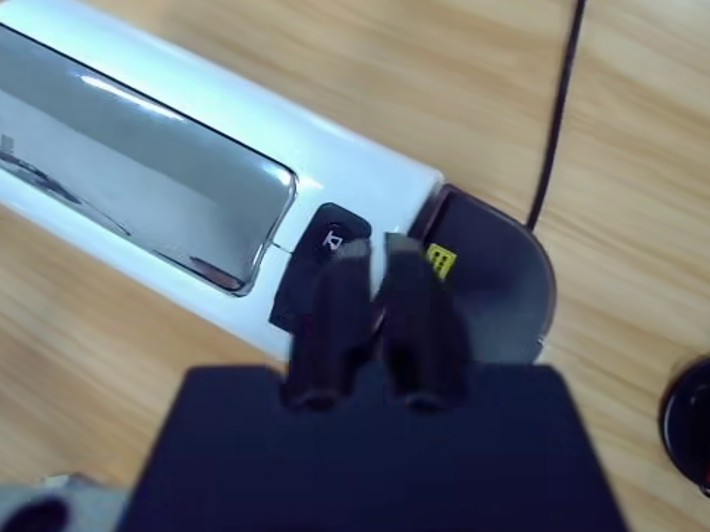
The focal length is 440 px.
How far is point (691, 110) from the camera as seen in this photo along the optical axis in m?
0.323

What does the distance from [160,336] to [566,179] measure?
380 mm

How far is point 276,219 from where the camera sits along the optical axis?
0.150 m

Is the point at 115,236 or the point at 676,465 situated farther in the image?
the point at 676,465

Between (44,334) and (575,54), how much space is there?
0.537 m

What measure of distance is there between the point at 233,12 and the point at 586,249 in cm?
36.0

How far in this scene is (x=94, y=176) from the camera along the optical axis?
0.161 m

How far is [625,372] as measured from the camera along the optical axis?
1.121ft

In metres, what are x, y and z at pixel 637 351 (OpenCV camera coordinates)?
(0.226, 0.068, 0.339)

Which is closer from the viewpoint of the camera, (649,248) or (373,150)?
(373,150)

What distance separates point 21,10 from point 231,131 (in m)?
0.106

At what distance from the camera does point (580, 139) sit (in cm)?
33.8

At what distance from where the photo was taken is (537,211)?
0.344 metres

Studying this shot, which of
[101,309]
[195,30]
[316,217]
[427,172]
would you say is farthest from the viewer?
[101,309]

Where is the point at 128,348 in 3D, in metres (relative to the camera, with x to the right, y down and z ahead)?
(-0.212, 0.077, 0.417)

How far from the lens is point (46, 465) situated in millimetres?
438

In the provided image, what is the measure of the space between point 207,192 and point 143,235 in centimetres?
3.3

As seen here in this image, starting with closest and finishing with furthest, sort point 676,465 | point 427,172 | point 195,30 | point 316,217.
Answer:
point 316,217 → point 427,172 → point 676,465 → point 195,30

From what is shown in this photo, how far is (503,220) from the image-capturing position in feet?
0.622

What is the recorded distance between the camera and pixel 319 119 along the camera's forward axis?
175 millimetres

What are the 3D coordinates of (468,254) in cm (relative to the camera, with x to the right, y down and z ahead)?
(5.1, -0.5, 19.3)

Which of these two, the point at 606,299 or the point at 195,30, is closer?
the point at 606,299

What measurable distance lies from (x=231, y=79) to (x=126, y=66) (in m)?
0.038
